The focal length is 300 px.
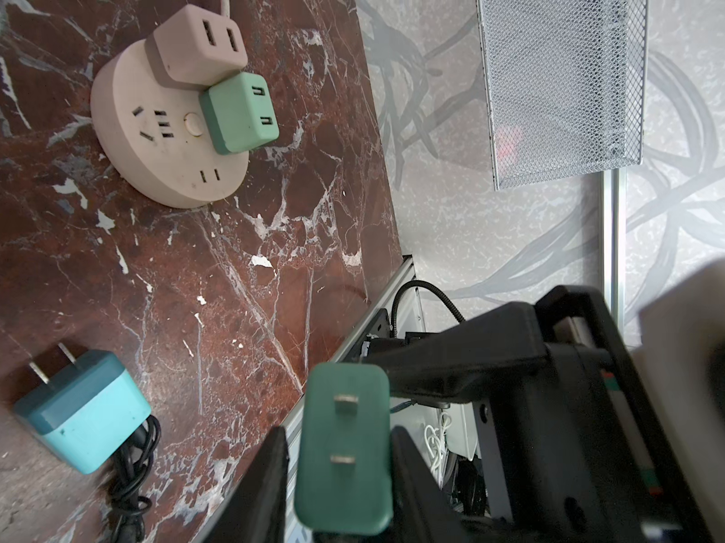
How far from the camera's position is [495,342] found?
0.108m

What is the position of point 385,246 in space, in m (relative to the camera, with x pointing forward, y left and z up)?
(0.594, -0.043, 0.045)

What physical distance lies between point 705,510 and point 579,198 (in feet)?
1.958

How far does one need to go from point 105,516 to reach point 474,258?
66.3 centimetres

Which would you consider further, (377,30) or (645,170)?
(377,30)

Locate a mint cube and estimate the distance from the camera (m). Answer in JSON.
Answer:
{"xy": [240, 112], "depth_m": 0.201}

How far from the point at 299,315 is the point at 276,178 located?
14.5cm

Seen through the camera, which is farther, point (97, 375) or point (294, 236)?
point (294, 236)

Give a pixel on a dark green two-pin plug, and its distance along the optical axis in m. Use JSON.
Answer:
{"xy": [345, 451], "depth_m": 0.086}

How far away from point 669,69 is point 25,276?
29.75 inches

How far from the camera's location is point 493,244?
655 millimetres

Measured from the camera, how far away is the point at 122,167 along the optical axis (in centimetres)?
18.4

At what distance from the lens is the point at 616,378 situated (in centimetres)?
10.2

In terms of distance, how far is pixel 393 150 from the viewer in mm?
660

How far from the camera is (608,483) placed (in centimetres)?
8.6

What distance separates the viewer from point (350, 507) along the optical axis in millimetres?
80

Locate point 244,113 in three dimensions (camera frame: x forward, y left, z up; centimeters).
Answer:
(20.1, 8.0, 10.0)

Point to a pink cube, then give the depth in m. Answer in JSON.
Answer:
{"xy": [197, 42], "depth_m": 0.164}

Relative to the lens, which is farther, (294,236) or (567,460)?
(294,236)

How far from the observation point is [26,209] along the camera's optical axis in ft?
0.490
